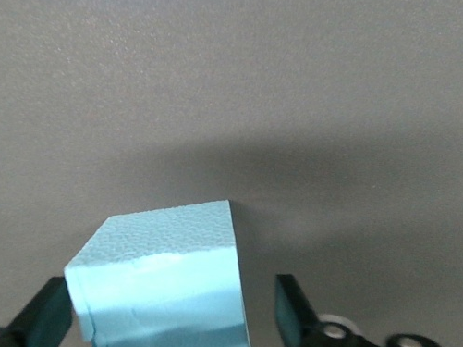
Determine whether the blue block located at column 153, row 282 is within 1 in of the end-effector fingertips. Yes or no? no
